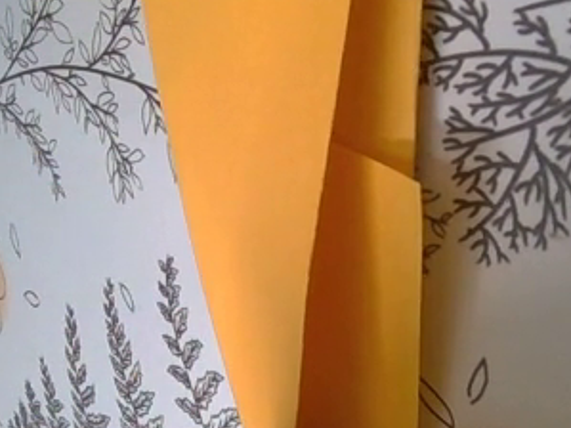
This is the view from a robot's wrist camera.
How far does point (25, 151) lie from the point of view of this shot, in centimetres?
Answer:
Close to 14.0 cm.
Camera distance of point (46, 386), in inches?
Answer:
The depth is 6.1 in.
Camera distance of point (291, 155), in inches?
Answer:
I'd estimate 3.3 in.
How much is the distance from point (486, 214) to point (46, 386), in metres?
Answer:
Best guess: 0.115 m.
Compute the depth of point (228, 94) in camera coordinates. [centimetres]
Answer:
8.9 cm.
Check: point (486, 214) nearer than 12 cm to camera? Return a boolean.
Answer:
True
